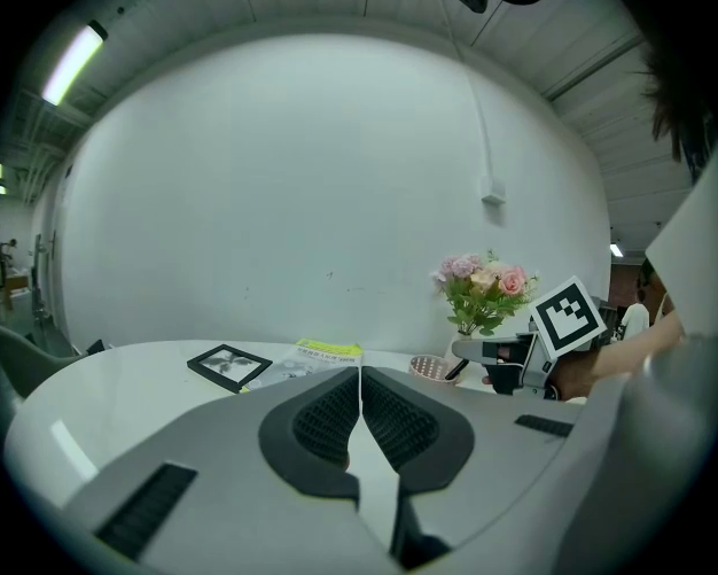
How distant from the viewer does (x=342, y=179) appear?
0.47 meters

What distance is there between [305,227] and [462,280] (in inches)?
17.12

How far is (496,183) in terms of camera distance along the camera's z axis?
0.47 meters

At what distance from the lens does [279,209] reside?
46.3 centimetres

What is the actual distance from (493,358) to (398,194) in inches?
19.38

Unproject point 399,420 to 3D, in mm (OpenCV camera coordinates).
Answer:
(20, 65, 71)

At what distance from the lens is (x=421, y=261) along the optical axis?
516mm

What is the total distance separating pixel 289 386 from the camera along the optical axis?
81mm

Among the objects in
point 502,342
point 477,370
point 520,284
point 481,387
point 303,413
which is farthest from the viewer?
point 477,370

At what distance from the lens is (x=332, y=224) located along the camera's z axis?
482mm

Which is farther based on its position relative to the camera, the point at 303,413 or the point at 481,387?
the point at 481,387

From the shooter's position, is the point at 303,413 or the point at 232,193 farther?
the point at 232,193

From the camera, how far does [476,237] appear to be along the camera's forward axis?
0.53 meters

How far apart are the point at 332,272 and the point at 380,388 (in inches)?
16.92

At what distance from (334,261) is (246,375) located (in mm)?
361

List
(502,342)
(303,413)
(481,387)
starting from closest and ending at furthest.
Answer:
(303,413)
(502,342)
(481,387)

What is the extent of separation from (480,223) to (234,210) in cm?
82.8

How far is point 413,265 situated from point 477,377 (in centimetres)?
37.9

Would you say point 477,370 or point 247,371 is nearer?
point 247,371

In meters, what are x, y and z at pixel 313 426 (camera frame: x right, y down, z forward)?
(-0.020, 0.062, 0.064)

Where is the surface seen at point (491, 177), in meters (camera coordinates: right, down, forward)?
(0.474, -0.394, 0.465)

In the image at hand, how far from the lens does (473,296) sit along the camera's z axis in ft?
1.06

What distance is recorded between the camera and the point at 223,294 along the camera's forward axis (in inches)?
18.51
